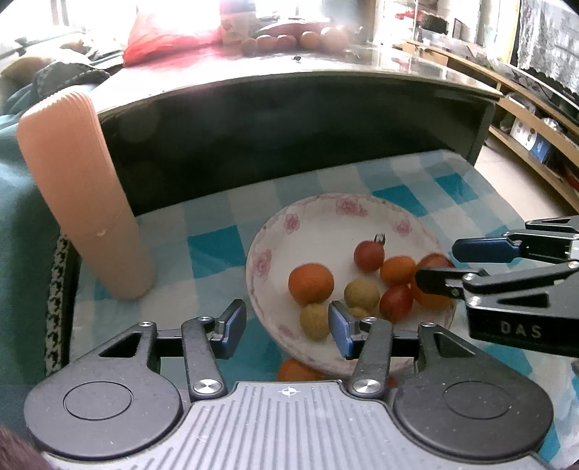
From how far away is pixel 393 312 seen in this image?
18.7 centimetres

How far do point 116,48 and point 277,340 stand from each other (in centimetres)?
150.9

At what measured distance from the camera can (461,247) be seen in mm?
179

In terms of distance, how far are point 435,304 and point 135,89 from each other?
1.110 ft

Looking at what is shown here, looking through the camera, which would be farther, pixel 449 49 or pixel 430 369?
pixel 449 49

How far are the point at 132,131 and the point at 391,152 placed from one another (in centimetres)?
31.1

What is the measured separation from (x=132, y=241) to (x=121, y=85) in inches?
9.25

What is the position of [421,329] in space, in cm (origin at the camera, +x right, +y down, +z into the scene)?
(5.0, 3.2, 8.9)

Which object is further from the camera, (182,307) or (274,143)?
(274,143)

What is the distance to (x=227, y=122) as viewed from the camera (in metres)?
0.23

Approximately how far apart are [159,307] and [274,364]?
11.0 cm

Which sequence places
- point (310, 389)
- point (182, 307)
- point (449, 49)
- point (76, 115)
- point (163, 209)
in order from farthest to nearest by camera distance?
point (449, 49) → point (163, 209) → point (182, 307) → point (76, 115) → point (310, 389)

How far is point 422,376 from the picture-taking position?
6.1 cm

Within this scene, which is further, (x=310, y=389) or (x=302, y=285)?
(x=302, y=285)

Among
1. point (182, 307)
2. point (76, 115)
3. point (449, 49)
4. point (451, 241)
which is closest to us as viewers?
point (76, 115)

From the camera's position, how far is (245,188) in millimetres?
302

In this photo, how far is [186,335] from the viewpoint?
8.9 centimetres

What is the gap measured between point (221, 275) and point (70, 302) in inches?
6.34

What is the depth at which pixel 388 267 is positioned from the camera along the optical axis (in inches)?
8.10

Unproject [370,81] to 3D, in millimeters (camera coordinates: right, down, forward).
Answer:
(85, -170, 237)

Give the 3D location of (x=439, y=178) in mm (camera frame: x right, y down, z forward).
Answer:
(208, -91, 325)

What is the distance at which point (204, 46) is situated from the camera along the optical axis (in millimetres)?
469

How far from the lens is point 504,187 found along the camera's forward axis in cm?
81.0
